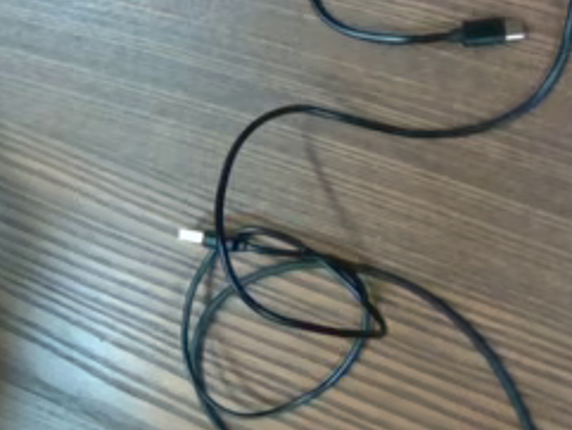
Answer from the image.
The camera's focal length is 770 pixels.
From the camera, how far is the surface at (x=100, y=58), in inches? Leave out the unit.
15
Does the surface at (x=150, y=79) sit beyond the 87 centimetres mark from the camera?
no
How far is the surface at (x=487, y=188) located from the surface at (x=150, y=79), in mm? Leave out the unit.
158
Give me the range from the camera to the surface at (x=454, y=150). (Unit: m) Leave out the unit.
0.34
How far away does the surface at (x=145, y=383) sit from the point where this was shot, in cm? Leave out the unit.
40
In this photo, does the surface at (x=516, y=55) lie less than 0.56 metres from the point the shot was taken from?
yes
